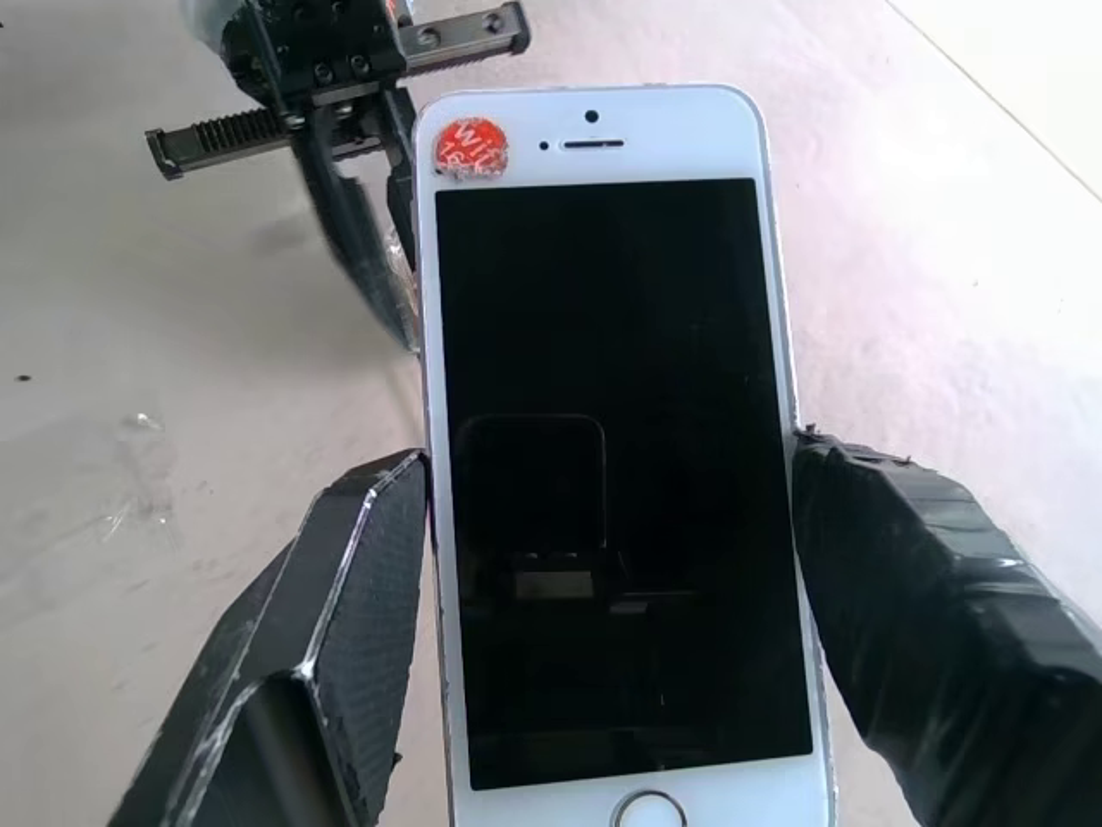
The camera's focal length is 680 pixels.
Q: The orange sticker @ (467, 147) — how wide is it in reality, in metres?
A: 0.012 metres
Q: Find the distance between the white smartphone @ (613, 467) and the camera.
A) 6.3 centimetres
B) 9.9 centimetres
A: B) 9.9 centimetres
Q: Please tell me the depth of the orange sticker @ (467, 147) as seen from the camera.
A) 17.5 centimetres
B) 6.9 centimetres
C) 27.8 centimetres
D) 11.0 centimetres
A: D) 11.0 centimetres
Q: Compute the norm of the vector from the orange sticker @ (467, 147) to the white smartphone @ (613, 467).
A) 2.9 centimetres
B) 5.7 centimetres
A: B) 5.7 centimetres
